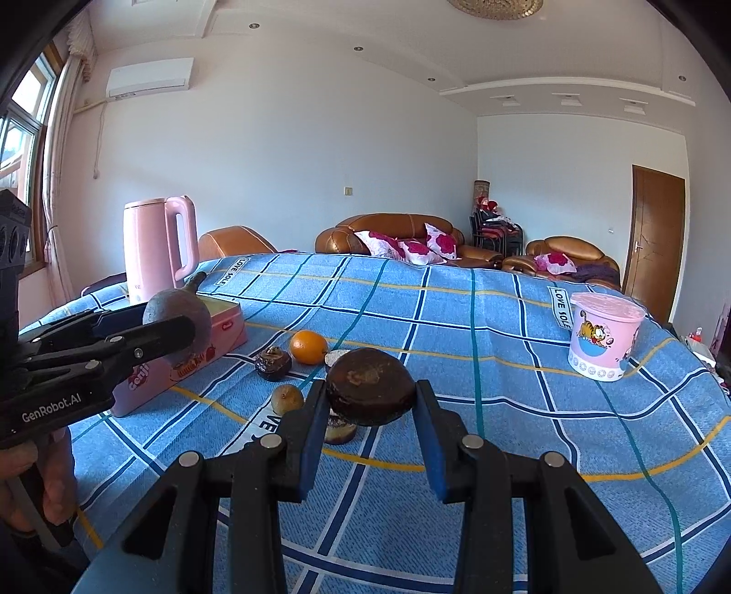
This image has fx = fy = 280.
**How far into the scene is the small yellowish fruit at (x=287, y=399), counting from the camera?**
Close to 7.8 in.

**What width must the gripper clear to close on the dark brown round fruit at (x=370, y=386)?**
That'd be about 1.4 in.

**Hey, which is nearer the camera, the dark shrivelled fruit at (x=273, y=363) or the dark brown round fruit at (x=370, y=386)?**
The nearer one is the dark brown round fruit.

